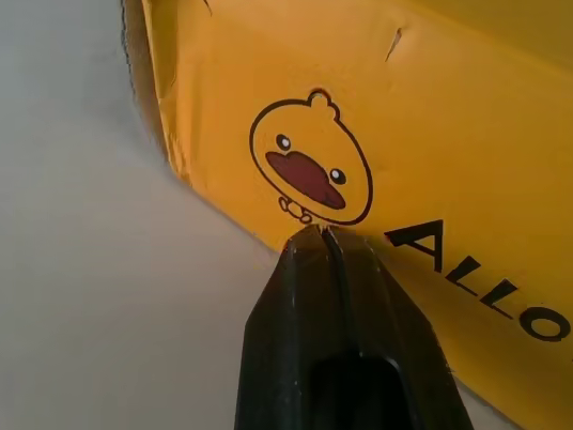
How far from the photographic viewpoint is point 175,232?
0.115m

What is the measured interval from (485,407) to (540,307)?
0.040 meters

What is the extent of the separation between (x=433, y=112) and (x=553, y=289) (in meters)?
0.037

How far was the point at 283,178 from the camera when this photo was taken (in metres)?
0.098

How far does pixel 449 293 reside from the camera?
0.279 feet

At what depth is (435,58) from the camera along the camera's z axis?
0.067m

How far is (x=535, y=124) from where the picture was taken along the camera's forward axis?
6.2 cm

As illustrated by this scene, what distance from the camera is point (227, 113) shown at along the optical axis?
0.098 meters

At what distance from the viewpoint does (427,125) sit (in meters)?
0.071

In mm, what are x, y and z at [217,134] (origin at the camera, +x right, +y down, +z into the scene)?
(-17, -20, 104)

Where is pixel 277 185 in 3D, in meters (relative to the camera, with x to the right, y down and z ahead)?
(-0.002, -0.007, 0.101)

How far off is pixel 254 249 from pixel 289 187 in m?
0.025

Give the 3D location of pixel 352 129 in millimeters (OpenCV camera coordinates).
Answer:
(12, -16, 80)

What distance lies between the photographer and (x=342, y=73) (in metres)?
0.074

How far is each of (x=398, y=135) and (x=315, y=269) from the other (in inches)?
1.10

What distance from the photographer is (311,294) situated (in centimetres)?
6.9

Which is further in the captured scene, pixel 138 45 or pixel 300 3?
pixel 138 45

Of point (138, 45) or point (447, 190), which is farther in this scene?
point (138, 45)

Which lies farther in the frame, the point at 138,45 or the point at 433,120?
the point at 138,45

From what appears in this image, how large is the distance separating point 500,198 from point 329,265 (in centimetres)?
3.1

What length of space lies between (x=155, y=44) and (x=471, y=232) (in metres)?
0.079
